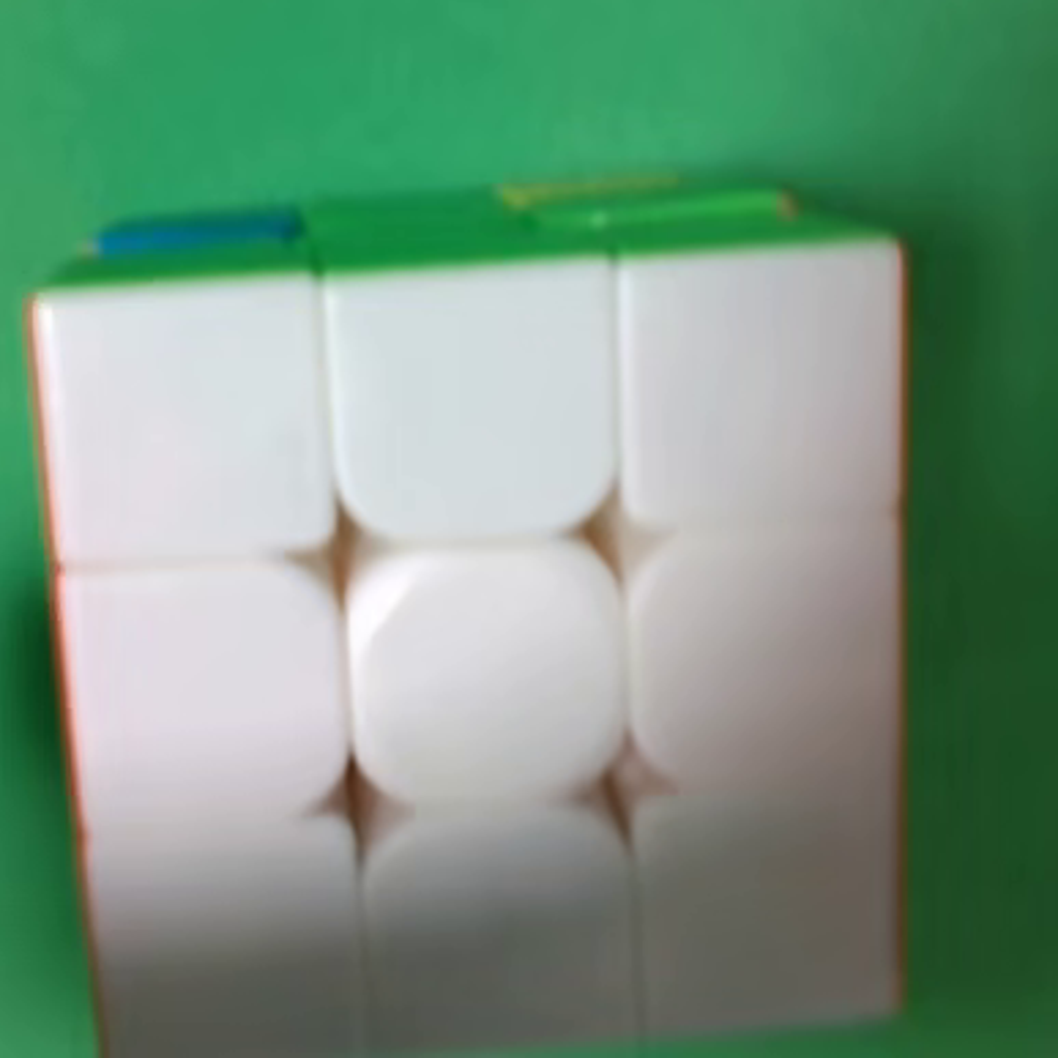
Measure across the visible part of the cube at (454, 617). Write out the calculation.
True span ≈ 6.1 cm
Edge pixels: (56, 636), (899, 596)
Span in pixels = √((899 − 56)² + (636 − 596)²) = 844 px
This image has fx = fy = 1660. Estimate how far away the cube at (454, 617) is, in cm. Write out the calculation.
Depth = focal length × true span ÷ span in pixels = 1660 × 6.1 ÷ 844 = 12.0 cm
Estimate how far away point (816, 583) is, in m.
0.121
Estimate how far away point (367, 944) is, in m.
0.124
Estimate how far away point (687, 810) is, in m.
0.123
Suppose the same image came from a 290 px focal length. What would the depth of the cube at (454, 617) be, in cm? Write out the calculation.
Depth = focal length × true span ÷ span in pixels = 290 × 6.1 ÷ 844 = 2.1 cm
